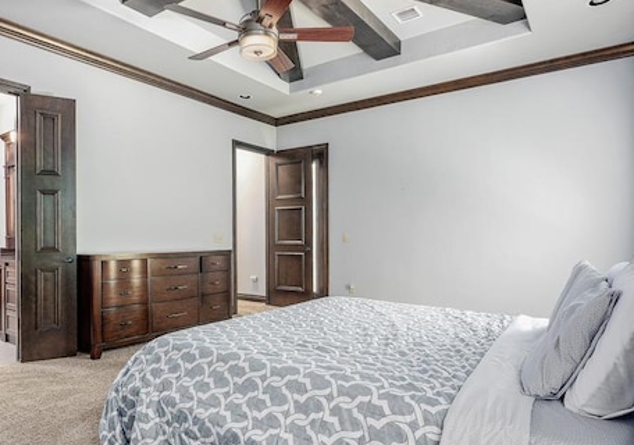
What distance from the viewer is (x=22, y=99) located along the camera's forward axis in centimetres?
336

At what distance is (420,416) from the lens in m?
1.32

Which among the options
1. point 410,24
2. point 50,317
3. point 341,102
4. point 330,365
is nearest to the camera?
point 330,365

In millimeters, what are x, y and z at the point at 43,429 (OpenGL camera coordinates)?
(-1511, -1141, -2205)

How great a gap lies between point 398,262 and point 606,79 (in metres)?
2.62

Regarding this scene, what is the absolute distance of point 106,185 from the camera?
13.3ft

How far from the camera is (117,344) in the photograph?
12.0 feet

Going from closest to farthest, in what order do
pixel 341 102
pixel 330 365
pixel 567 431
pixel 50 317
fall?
pixel 567 431
pixel 330 365
pixel 50 317
pixel 341 102

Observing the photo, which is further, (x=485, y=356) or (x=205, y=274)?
(x=205, y=274)

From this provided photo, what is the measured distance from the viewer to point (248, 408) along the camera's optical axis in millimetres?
1555

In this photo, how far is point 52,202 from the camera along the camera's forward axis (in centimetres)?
352

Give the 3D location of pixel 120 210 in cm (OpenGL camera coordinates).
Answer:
(-200, 12, -417)

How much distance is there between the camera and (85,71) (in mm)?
3904

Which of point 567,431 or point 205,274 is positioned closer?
point 567,431

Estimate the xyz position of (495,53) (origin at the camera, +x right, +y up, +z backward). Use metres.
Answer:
(1.63, 1.56, -4.16)

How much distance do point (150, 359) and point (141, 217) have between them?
9.08 feet

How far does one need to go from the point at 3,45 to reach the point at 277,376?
11.8 ft

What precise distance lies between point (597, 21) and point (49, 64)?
4579 millimetres

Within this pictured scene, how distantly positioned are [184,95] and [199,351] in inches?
150

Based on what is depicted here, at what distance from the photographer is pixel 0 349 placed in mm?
3734

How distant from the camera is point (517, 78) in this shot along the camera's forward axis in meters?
4.54

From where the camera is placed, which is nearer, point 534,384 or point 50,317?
point 534,384

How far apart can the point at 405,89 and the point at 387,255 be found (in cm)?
195
